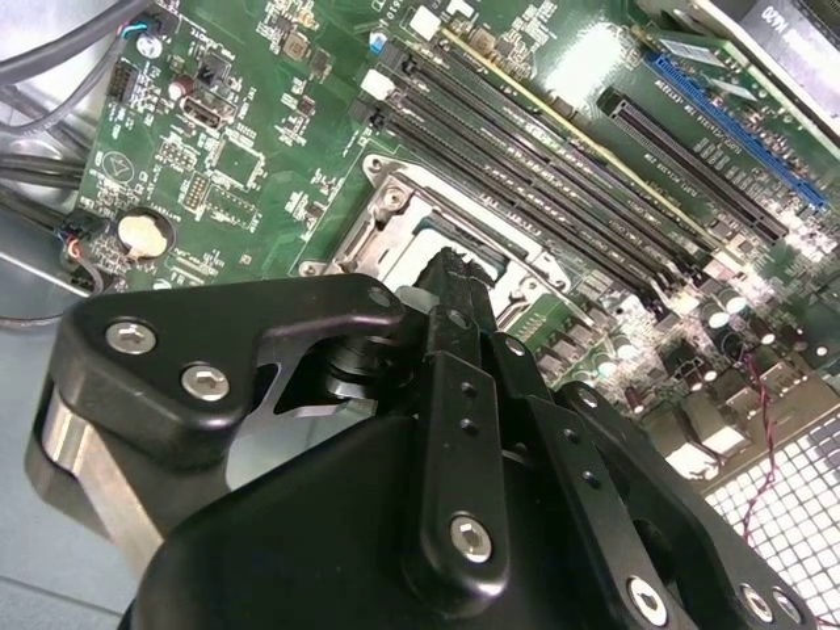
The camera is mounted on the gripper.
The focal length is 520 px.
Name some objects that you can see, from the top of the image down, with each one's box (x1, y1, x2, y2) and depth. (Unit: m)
1. black cable: [0, 0, 152, 85]; 0.142 m
2. green motherboard: [79, 0, 840, 406]; 0.197 m
3. black cable: [0, 35, 127, 136]; 0.153 m
4. black cable: [0, 85, 91, 158]; 0.208 m
5. black cable: [0, 152, 85, 177]; 0.214 m
6. black cable: [0, 167, 81, 190]; 0.216 m
7. black cable: [0, 184, 66, 234]; 0.234 m
8. black cable: [0, 256, 105, 331]; 0.200 m

